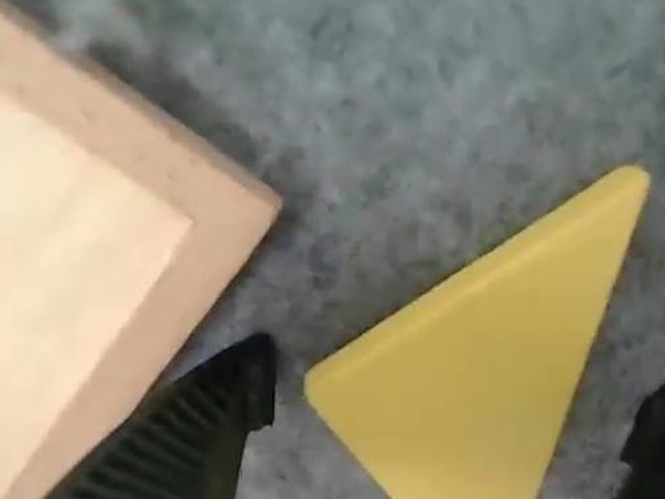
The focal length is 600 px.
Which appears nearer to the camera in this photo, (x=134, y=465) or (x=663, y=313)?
(x=134, y=465)

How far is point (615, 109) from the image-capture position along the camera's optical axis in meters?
0.102

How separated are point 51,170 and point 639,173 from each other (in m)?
0.101

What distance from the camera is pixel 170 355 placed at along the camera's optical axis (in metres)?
0.109

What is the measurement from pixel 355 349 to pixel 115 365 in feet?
0.147

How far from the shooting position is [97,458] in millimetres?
88

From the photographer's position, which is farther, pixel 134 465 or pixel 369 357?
pixel 369 357

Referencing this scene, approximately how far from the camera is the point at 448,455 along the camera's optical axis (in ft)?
0.408

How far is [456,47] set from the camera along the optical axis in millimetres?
97

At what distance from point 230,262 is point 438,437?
57mm

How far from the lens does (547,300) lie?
111mm

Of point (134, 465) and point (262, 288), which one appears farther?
point (262, 288)

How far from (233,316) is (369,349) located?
0.027 meters

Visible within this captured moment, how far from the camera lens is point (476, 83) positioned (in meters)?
0.100

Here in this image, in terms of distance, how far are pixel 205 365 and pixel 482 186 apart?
0.059 meters

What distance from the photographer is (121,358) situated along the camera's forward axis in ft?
0.359

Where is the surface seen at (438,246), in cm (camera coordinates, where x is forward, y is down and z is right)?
(11.1, 0.0, 1.9)

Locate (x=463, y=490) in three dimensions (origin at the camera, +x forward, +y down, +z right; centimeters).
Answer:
(12.8, 5.1, 2.8)

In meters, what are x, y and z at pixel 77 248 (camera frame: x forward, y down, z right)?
(0.109, 0.000, -0.046)

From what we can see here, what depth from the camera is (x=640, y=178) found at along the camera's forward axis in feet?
0.337
